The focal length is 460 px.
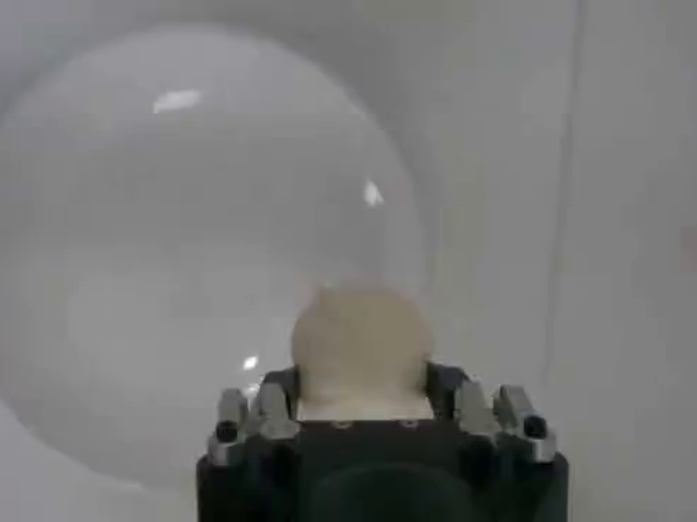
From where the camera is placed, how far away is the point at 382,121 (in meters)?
0.379

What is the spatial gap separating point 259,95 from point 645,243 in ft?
1.448

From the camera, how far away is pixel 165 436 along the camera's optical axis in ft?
1.040

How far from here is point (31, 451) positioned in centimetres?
29.5

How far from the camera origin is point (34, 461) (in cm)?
29.6

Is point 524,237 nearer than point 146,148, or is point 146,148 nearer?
point 146,148

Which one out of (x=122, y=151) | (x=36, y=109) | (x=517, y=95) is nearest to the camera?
(x=36, y=109)

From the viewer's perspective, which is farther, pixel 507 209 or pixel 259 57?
pixel 507 209

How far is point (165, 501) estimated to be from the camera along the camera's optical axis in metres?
0.328

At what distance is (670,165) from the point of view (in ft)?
1.689

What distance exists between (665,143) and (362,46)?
1.202 ft

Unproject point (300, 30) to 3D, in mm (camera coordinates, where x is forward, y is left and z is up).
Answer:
(348, 37, 173)

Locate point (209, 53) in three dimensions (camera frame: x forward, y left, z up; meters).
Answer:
(0.300, 0.091, 0.135)

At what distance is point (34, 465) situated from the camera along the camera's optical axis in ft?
0.970

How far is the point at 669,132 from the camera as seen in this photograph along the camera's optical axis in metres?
0.509

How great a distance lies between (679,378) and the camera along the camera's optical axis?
0.544 metres

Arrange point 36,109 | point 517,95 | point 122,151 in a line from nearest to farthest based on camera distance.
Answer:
1. point 36,109
2. point 122,151
3. point 517,95

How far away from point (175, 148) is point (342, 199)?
4.96 inches

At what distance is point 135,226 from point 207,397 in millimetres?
132

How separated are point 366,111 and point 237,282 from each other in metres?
0.158

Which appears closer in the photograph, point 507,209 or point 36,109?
point 36,109

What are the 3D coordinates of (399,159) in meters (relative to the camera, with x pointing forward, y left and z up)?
(0.360, -0.039, 0.078)

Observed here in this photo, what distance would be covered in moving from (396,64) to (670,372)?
47.3 centimetres
